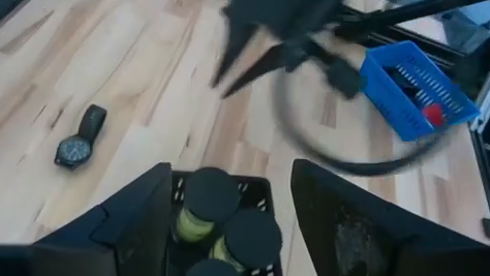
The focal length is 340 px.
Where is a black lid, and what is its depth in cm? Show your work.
Position in the image: (210, 186)
Endpoints: (184, 194), (239, 194)
Span in the image = 239 - 184 = 55 px
Real span ≈ 4.6 cm
Distance = focal length × real span / span in the image = 340 × 4.6 / 55 = 28.4 cm
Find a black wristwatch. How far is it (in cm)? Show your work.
Position in the image: (74, 147)
Endpoints: (62, 166), (106, 111)
Span in the image = √((106 - 62)² + (166 - 111)²) = 70 px
Real span ≈ 7.6 cm
Distance = focal length × real span / span in the image = 340 × 7.6 / 70 = 36.9 cm
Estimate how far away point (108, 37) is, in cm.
48.2
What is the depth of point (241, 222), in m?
0.265
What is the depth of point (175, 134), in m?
0.416
